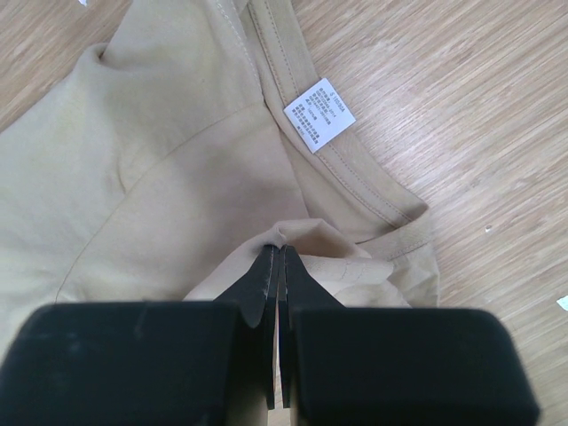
From the camera's point of view, which is nearer: the spot at (x=189, y=27) or the spot at (x=155, y=206)? spot at (x=189, y=27)
Quick one: depth of the spot at (x=194, y=34)? Answer in centimetres. Leave out the unit. 18.9
Find the depth of the spot at (x=477, y=122). Answer in centimetres. Leave out the unit. 21.0
i need the depth for the spot at (x=444, y=18)
Answer in centimetres. Leave out the unit. 19.1
Distance from the spot at (x=189, y=27) to the spot at (x=45, y=300)? Answer in centimetres. Leave out the unit. 20.5
Can you tell how far the spot at (x=48, y=64) is from the camera? Answer in centimetres. Leave out the unit. 19.9
Estimate depth: the spot at (x=45, y=300). Answer in centimetres. Leave out the unit. 23.9
